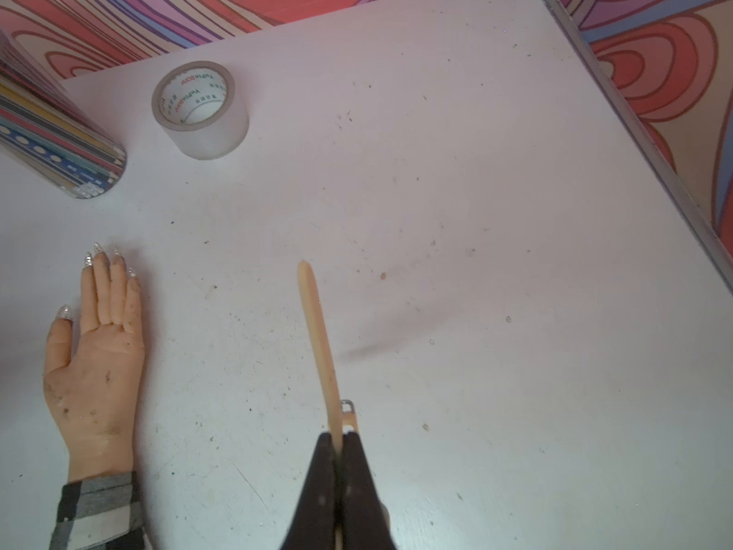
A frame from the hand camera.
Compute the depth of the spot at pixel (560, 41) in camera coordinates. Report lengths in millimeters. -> 423 millimeters
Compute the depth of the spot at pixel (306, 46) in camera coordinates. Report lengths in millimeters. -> 423 millimeters
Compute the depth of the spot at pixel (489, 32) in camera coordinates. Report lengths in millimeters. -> 429 millimeters
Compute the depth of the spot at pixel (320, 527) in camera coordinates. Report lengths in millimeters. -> 60 millimeters
